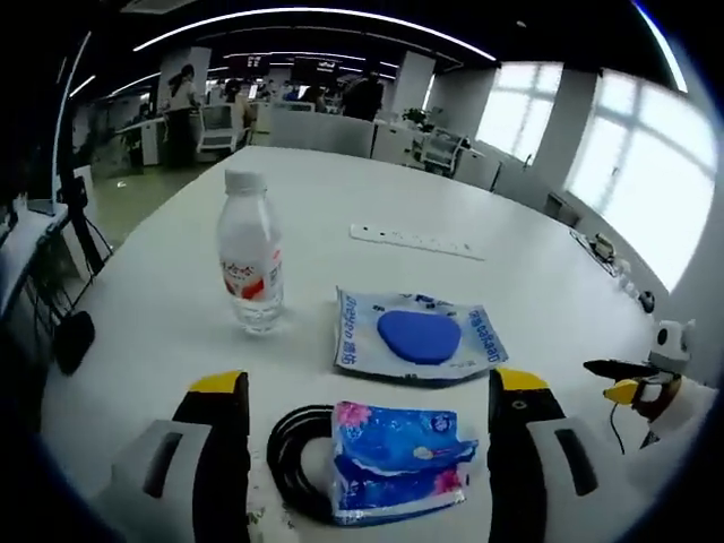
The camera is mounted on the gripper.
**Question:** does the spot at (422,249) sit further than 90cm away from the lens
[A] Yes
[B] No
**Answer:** [B]

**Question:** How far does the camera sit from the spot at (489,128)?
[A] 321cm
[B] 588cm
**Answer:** [A]

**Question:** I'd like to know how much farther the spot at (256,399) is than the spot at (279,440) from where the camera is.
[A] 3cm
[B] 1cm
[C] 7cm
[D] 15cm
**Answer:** [A]

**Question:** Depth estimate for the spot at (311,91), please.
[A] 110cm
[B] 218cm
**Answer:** [B]

